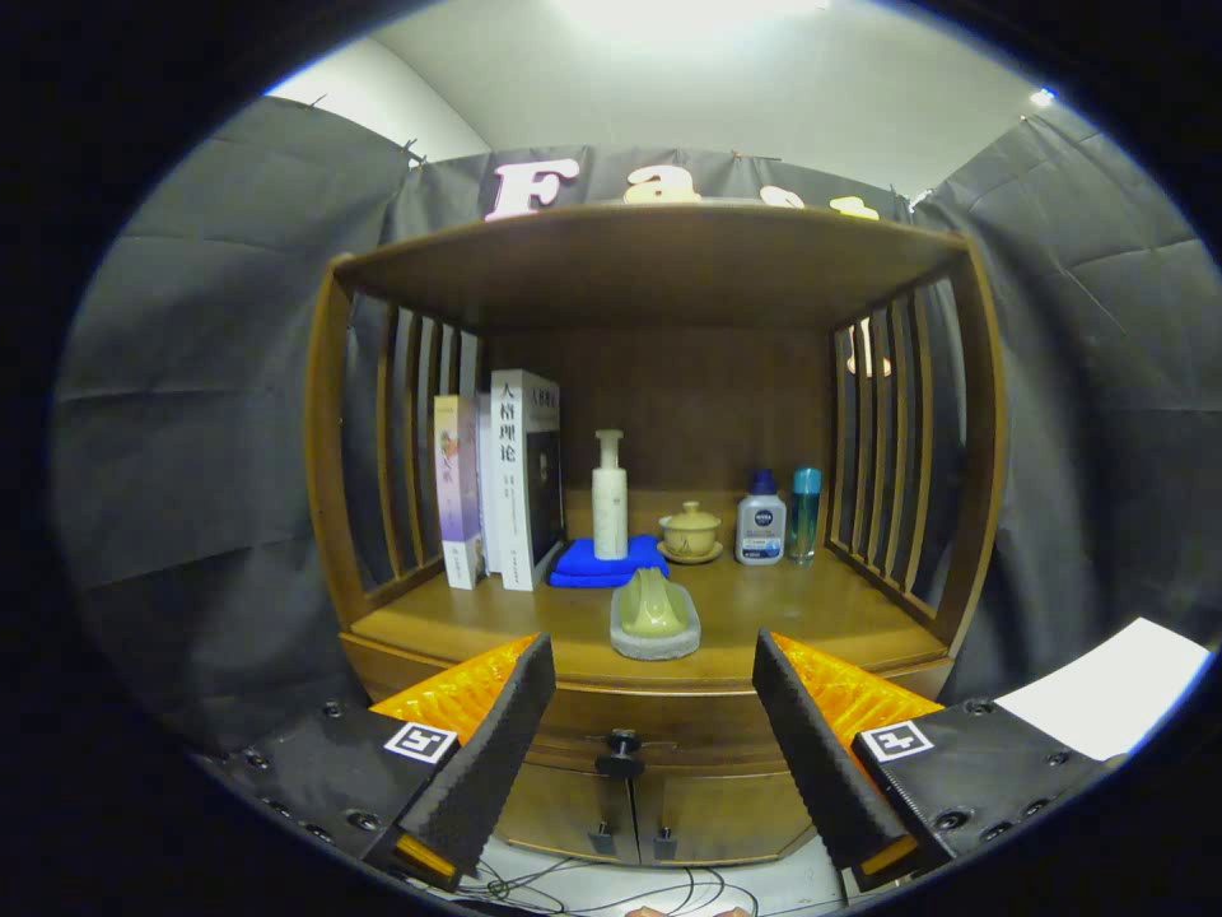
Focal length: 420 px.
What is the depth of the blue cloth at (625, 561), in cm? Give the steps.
Physical size ~ 12.8 cm
Endpoints: (554, 566), (665, 559)
Size in pixels = sqrt((665 - 554)**2 + (566 - 559)**2) = 111 px
Distance from the camera = focal length * physical size / size in pixels = 420 * 12.8 / 111 = 48.4 cm
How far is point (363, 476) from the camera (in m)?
0.79
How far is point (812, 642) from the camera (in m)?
0.31
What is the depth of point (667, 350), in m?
0.59
